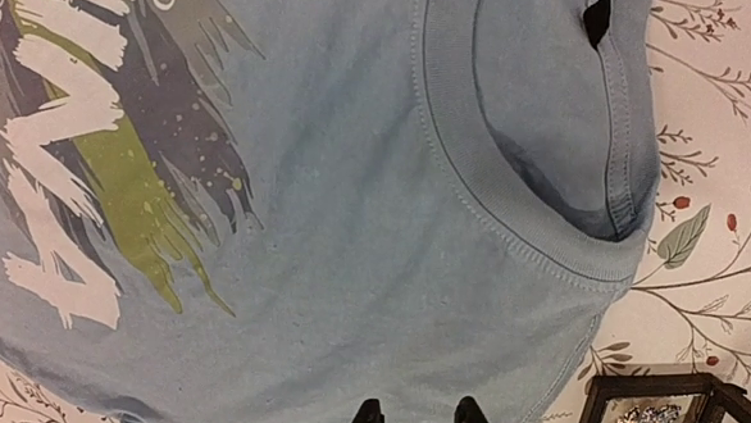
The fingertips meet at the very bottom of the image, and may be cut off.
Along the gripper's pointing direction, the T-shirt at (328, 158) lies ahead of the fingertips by 9.4 cm.
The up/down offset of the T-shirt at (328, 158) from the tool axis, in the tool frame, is 2.8 cm up.
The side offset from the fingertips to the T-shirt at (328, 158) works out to 3.3 cm to the left.
